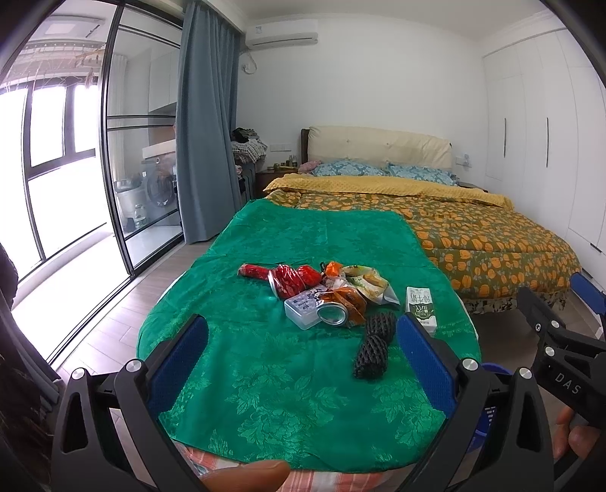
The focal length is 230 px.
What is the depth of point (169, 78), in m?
1.896
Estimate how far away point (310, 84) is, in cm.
216.6
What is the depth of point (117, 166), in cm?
216.0
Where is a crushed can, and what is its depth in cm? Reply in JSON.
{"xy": [333, 315], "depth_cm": 37.4}
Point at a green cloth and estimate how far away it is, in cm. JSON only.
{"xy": [265, 375], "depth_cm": 29.9}
